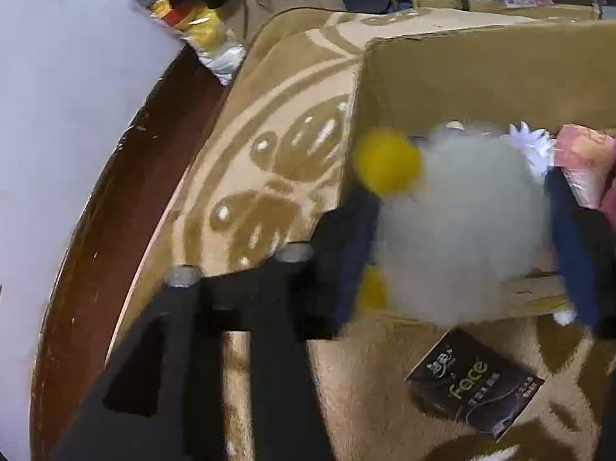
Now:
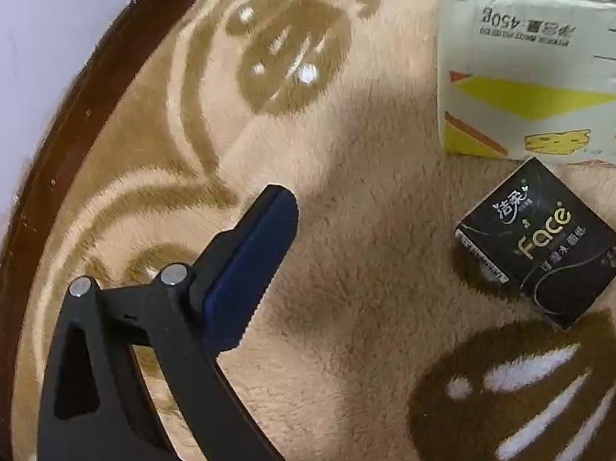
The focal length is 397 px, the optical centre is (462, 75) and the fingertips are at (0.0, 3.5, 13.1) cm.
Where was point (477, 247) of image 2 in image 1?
[421, 394]
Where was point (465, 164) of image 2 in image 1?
[408, 331]
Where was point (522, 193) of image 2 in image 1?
[448, 354]
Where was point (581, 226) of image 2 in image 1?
[496, 372]
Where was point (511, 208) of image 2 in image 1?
[441, 366]
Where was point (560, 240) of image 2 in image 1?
[481, 384]
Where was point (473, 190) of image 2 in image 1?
[416, 350]
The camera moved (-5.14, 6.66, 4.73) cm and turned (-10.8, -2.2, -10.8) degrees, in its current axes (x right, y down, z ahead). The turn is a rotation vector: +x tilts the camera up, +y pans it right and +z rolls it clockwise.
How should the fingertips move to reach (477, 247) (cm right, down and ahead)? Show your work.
Same point in image 1: (421, 394)
Lens distortion: too large to triangulate
Depth by eye ~ 14.7 cm
Right of the camera ~ 0.6 cm
Down from the camera ~ 6.9 cm
Offset = (right, down, depth) - fingertips = (0.6, 6.9, 14.7) - (0.0, 3.5, 13.1) = (0.6, 3.4, 1.6) cm
Is that point where the fingertips would close? no
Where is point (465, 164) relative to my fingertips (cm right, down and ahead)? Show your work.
Same point in image 1: (408, 331)
Lens distortion: too large to triangulate
Depth by eye ~ 18.3 cm
Right of the camera = (x - centre x) * depth / focal length = (465 - 462) * 18.3 / 397 = 0.1 cm
Down from the camera = (y - centre y) * depth / focal length = (164 - 75) * 18.3 / 397 = 4.1 cm
Offset = (right, down, depth) - fingertips = (0.1, 4.1, 18.3) - (0.0, 3.5, 13.1) = (0.1, 0.6, 5.2) cm
Is that point where the fingertips would close? no
